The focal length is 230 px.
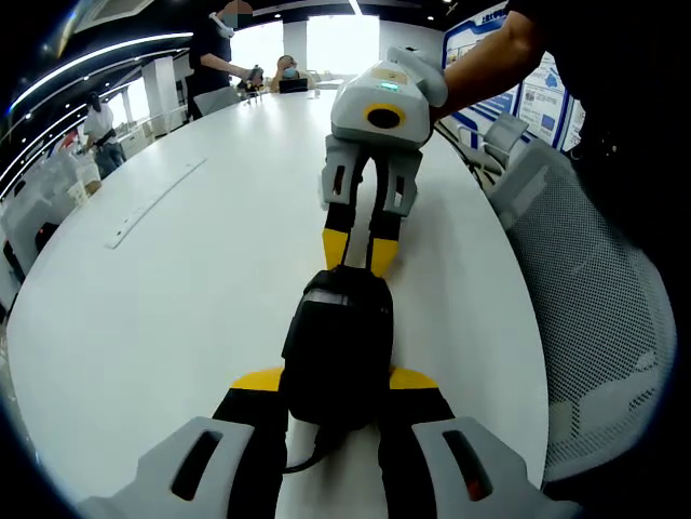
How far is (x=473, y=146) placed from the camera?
244.5 centimetres

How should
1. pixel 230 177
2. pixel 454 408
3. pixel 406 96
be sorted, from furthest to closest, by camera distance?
pixel 230 177 → pixel 454 408 → pixel 406 96

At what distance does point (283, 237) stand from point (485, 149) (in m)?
2.210

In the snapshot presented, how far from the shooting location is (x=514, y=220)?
0.308 metres

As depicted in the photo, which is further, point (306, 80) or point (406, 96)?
point (306, 80)

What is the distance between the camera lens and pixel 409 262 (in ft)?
0.774

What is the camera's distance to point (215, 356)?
15.7 centimetres

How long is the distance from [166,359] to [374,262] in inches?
8.21

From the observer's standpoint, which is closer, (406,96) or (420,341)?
(406,96)

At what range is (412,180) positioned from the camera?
0.190 m

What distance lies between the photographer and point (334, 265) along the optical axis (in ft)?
0.627

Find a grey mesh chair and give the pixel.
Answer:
(583, 271)

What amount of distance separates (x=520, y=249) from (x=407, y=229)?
213 millimetres

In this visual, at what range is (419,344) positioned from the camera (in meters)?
0.176

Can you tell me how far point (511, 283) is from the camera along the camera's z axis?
220mm

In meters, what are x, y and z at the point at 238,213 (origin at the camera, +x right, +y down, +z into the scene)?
(-0.140, -0.068, 0.283)

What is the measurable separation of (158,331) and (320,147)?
45.1cm

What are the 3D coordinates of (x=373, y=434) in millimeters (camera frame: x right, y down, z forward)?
(22, 118, 124)
